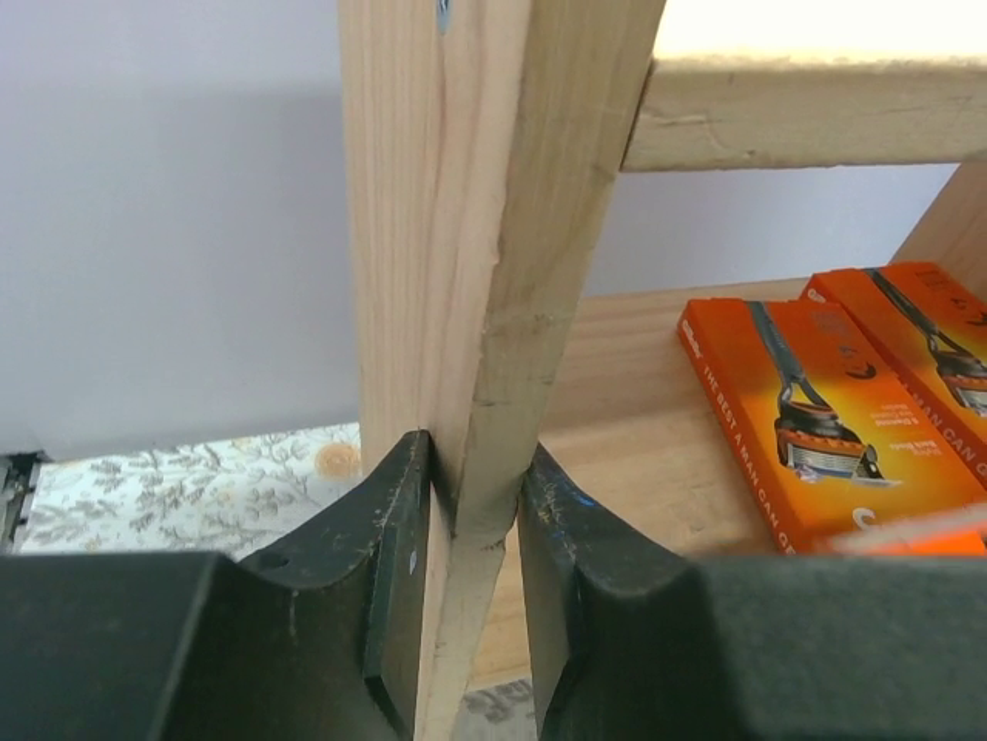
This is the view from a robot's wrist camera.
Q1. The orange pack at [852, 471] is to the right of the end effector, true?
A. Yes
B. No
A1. A. Yes

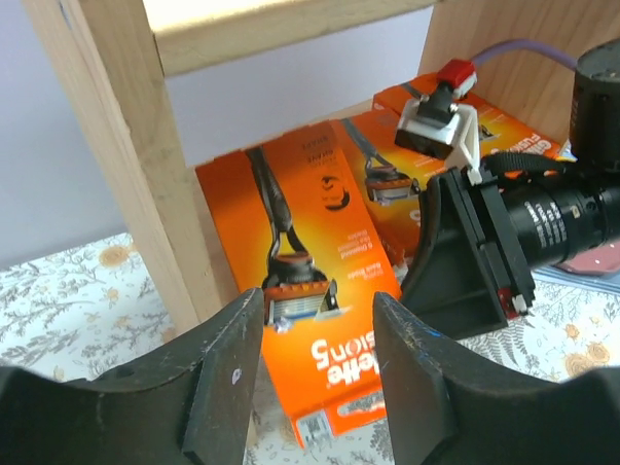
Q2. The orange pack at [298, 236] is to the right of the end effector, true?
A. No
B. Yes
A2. A. No

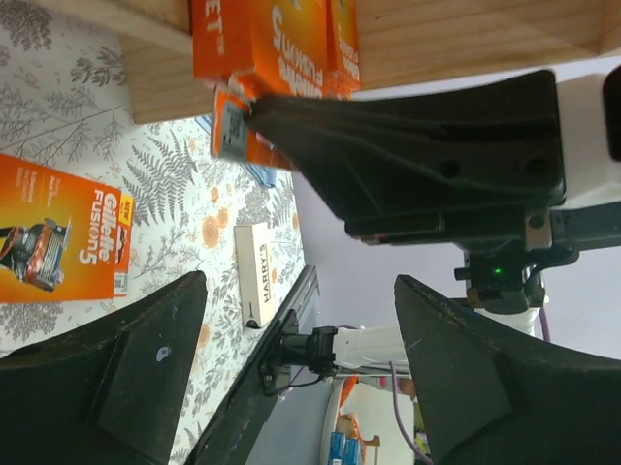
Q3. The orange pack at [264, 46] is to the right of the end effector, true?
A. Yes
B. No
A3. B. No

